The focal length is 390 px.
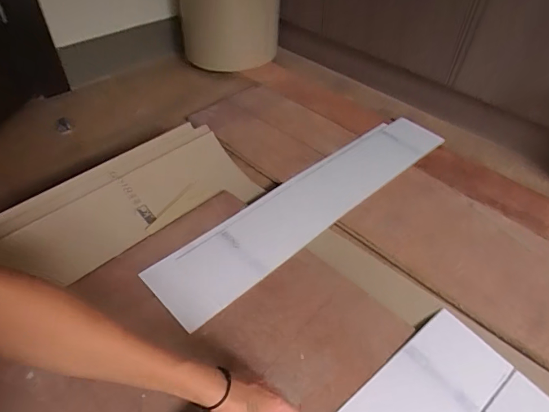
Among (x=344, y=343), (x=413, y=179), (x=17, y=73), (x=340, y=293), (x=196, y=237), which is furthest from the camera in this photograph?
(x=17, y=73)

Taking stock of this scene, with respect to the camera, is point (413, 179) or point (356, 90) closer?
point (413, 179)

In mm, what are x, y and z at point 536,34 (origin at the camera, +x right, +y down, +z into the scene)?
(552, -360, 804)

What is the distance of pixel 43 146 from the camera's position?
42.05 inches

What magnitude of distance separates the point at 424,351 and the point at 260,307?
25.6 cm

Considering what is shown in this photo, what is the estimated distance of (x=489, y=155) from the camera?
932 mm

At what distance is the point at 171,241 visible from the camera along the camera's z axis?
705mm

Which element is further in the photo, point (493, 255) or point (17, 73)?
point (17, 73)

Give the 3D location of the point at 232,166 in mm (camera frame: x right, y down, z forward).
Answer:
(-92, -87, 851)

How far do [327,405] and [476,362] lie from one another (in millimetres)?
230

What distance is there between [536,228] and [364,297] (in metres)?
0.405

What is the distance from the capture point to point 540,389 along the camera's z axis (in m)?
0.528

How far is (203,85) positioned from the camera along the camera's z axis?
111.0 cm

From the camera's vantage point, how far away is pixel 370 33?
3.067ft

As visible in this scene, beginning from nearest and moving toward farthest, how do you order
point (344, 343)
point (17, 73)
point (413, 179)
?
point (344, 343)
point (413, 179)
point (17, 73)

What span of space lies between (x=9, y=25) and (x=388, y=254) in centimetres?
101.7

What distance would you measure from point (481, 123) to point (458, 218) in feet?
0.964

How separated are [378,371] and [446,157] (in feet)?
1.804

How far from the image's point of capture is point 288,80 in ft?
3.519

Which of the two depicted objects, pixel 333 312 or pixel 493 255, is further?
pixel 493 255

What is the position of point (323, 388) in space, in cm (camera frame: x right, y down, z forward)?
(6.9, 25.5, 53.0)

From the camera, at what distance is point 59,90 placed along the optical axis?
3.587 ft

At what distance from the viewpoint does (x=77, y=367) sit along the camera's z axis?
337mm
